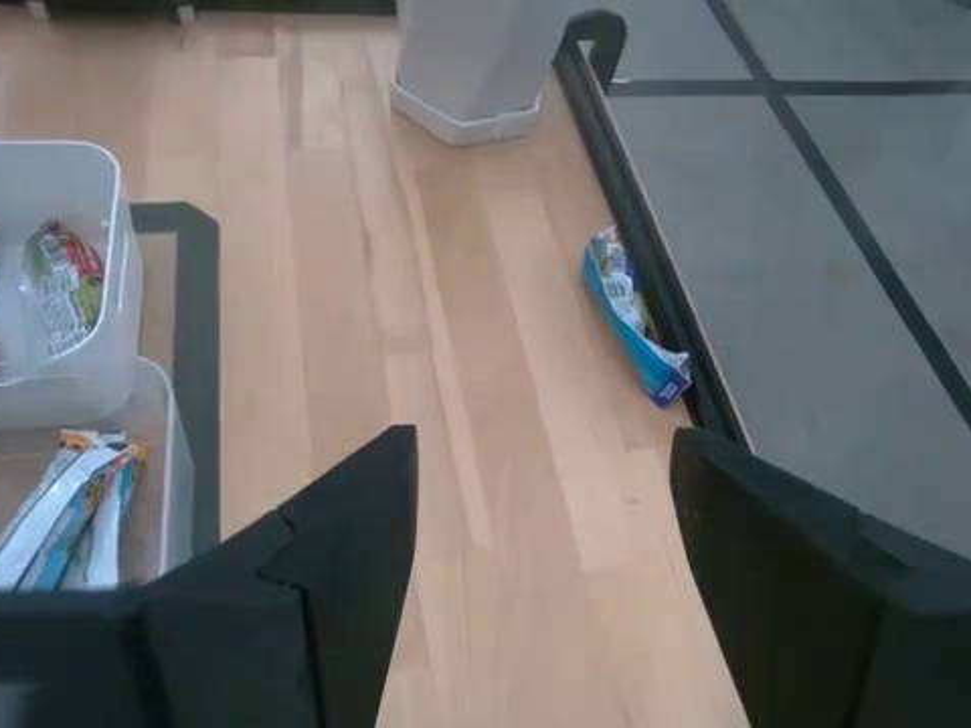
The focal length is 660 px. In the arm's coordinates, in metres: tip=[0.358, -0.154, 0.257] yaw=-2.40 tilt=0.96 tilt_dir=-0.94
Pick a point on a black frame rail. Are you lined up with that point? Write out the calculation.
Black frame rail: at (638, 223)
Spot straight below the gripper: (417, 695)
Gap right in the picture ≈ 0.143 m
Gap up in the picture ≈ 0.322 m
Picture right, in the arm's axes = (cos(yaw), sin(yaw)) = (cos(-2.40), sin(-2.40)) = (-0.737, -0.675)
Picture up, in the arm's axes = (-sin(yaw), cos(yaw)) = (0.675, -0.737)
Move = gap right × picture right + gap up × picture up = 0.143 × (-0.737, -0.675) + 0.322 × (0.675, -0.737) = (0.112, -0.334) m
Target = tip + move = (0.358, -0.154) + (0.112, -0.334) = (0.470, -0.488) m
Distance to move = √(0.112² + (-0.334)²) = 0.352 m
Lined up (within 0.02 m)? 0.352 ≥ 0.02, so no
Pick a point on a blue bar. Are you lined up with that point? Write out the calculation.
Blue bar: at (636, 320)
Spot straight below the gripper: (417, 695)
Gap right in the picture ≈ 0.129 m
Gap up in the picture ≈ 0.226 m
Picture right, in the arm's axes = (cos(yaw), sin(yaw)) = (cos(-2.40), sin(-2.40)) = (-0.737, -0.675)
Picture up, in the arm's axes = (-sin(yaw), cos(yaw)) = (0.675, -0.737)
Move = gap right × picture right + gap up × picture up = 0.129 × (-0.737, -0.675) + 0.226 × (0.675, -0.737) = (0.057, -0.254) m
Target = tip + move = (0.358, -0.154) + (0.057, -0.254) = (0.415, -0.408) m
Distance to move = √(0.057² + (-0.254)²) = 0.260 m
Lined up (within 0.02 m)? 0.260 ≥ 0.02, so no
